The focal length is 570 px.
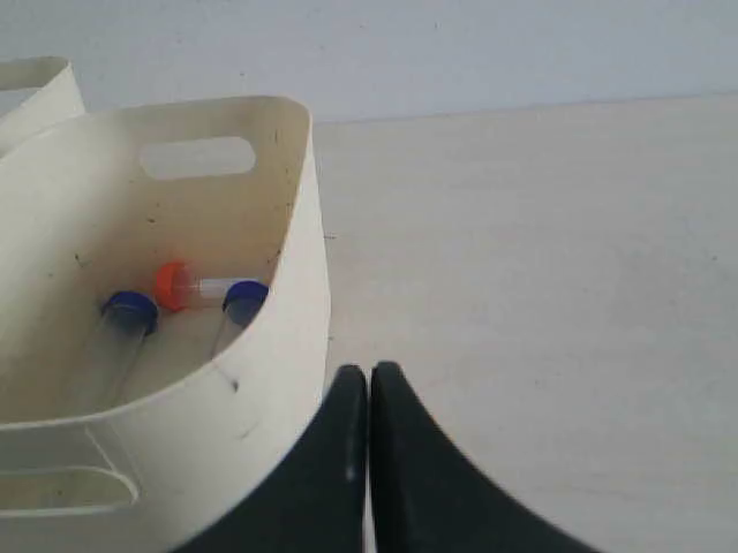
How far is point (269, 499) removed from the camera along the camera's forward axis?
0.069 meters

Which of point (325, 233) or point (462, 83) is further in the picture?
point (462, 83)

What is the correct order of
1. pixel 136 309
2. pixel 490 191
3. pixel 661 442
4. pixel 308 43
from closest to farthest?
1. pixel 661 442
2. pixel 136 309
3. pixel 490 191
4. pixel 308 43

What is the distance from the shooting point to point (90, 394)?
32.9cm

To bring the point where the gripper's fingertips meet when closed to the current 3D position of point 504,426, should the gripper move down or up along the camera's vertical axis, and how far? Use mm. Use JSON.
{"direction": "down", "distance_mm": 59}

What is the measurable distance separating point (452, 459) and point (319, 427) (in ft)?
0.068

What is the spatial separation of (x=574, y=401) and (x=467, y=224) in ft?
0.584

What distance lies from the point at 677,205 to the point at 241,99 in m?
0.340

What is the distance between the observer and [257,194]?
389 mm

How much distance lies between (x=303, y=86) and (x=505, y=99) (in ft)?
0.770

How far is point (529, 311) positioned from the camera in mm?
368

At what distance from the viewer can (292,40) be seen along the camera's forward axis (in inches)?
25.24

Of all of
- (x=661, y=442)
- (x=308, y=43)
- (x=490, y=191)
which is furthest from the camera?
(x=308, y=43)

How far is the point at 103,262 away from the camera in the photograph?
0.389 metres

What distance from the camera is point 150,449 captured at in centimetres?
18.3

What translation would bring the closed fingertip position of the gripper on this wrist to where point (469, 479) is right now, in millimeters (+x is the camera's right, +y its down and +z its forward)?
(14, -2, -44)

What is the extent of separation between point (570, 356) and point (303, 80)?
46.5cm

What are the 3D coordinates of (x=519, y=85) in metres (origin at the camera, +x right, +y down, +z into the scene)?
(0.172, -0.190, 0.644)

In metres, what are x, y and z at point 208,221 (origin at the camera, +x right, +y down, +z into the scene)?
(-0.112, -0.023, 0.400)

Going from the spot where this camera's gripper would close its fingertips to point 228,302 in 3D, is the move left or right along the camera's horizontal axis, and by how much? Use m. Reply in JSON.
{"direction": "left", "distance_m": 0.088}

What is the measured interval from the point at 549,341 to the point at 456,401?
0.246ft

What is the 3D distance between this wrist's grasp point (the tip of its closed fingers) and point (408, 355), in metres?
0.227

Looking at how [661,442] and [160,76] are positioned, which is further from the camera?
[160,76]

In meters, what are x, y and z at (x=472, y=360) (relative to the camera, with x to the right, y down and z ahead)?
(0.062, 0.063, 0.337)

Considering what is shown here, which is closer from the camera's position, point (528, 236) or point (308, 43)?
point (528, 236)

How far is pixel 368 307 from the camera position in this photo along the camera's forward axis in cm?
38.1

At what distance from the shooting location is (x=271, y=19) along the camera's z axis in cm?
63.0
